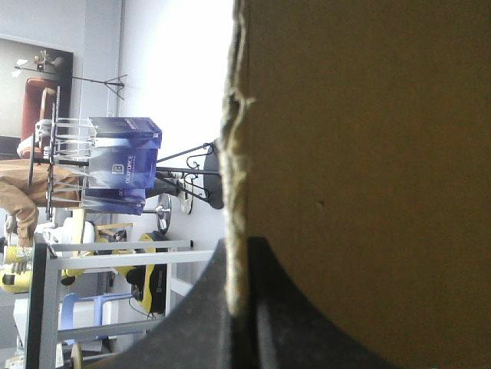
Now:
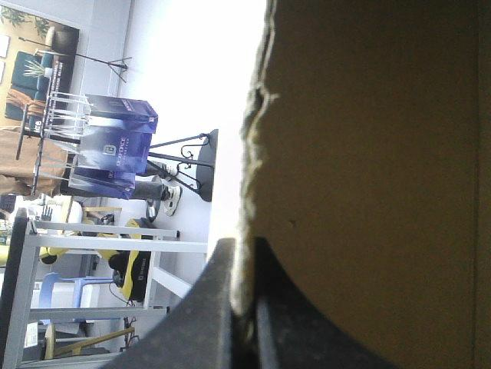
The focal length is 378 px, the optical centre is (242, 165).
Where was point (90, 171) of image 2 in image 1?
[101, 191]
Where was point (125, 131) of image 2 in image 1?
[131, 149]
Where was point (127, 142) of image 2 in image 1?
[134, 159]
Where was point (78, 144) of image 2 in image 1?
[87, 166]
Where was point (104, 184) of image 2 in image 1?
[116, 203]
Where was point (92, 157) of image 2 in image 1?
[101, 178]
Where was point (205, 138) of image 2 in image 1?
[209, 147]
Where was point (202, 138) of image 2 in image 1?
[206, 148]
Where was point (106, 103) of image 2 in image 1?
[110, 124]
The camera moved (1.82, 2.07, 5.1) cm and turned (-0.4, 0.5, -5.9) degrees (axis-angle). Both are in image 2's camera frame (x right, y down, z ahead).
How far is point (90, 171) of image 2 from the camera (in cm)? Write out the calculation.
Match in image 1: (101, 191)
Lens distortion: small
Corrected for the turn = (101, 191) rotated by (0.4, -0.5, 5.9) degrees = (95, 174)
Parallax in x = 95 - 90 = 5 px, too small to triangulate
Depth: about 291.6 cm
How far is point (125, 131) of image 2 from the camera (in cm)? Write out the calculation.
Match in image 1: (131, 149)
Lens distortion: small
Corrected for the turn = (131, 149) rotated by (0.4, -0.5, 5.9) degrees = (130, 135)
Parallax in x = 130 - 125 = 5 px, too small to triangulate
Depth: about 275.7 cm
